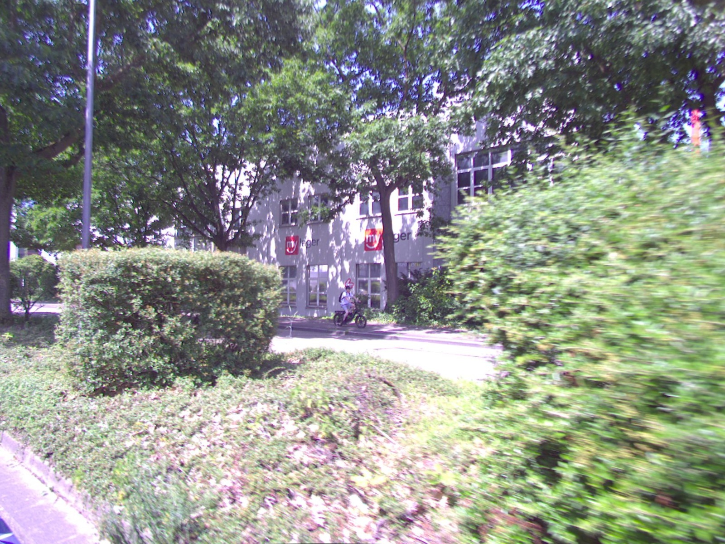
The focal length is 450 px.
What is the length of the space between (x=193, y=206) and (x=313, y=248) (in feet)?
30.1

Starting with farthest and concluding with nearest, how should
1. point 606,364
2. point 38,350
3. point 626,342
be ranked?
point 626,342 > point 606,364 > point 38,350

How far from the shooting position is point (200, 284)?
180 inches

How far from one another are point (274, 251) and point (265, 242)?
125 centimetres

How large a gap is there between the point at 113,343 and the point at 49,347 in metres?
1.14

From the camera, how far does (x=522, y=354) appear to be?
39.7 ft

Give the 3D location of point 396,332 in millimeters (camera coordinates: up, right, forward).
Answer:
(-2137, 1191, 16507)

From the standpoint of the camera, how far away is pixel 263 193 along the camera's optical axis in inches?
1198

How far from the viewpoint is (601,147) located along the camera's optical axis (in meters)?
2.98

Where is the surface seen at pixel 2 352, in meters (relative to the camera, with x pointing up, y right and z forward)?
(-1.35, -6.15, 7.28)

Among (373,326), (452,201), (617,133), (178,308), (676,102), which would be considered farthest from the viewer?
(452,201)

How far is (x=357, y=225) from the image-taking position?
3030 centimetres

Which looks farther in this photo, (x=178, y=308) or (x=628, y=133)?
(x=178, y=308)

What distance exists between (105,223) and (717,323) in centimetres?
3345

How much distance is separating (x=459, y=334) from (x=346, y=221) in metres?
16.1

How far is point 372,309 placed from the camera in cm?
2073

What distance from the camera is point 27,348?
798cm

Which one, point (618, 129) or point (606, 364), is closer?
point (618, 129)

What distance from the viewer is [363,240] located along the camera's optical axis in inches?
1180

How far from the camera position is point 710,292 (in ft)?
4.93

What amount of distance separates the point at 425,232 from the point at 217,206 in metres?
12.9

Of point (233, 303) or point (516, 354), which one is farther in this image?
point (516, 354)

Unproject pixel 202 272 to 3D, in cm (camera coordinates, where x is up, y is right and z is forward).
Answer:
(0, -169, 465)
